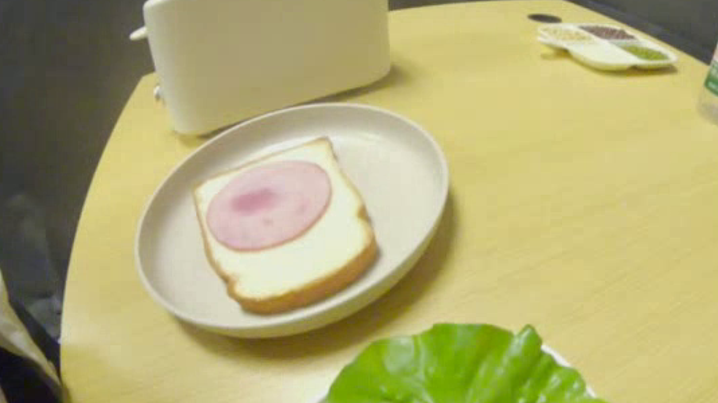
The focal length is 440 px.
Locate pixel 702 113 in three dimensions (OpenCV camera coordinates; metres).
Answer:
(0.345, -0.126, 0.356)

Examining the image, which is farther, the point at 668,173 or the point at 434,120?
the point at 434,120

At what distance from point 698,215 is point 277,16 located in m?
0.396

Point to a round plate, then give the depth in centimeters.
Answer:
(412,167), 30.9 centimeters

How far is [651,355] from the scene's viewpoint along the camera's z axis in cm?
18.7

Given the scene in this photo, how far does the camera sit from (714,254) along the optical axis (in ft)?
0.750

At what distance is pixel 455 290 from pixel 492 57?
386 mm

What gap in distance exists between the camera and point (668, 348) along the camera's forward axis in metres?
0.187

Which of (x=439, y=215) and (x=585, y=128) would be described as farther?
(x=585, y=128)

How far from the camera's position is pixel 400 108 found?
0.422 metres

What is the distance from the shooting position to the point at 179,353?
24.6 cm

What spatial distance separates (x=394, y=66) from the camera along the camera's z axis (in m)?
0.502

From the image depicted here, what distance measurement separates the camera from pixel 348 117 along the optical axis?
346mm

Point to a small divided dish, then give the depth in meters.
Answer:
(607, 45), 0.488 meters

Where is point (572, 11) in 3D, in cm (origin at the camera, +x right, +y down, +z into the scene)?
(34.8, -42.5, 68.6)

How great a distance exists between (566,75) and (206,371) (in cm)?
48.1

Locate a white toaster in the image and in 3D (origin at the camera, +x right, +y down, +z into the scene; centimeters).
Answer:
(272,39), at (-9.0, -16.3, 36.7)

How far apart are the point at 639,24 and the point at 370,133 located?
0.673 meters

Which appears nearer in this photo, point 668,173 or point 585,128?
point 668,173

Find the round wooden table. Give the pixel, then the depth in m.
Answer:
(600,222), 0.272 m

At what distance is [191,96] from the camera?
0.380 m
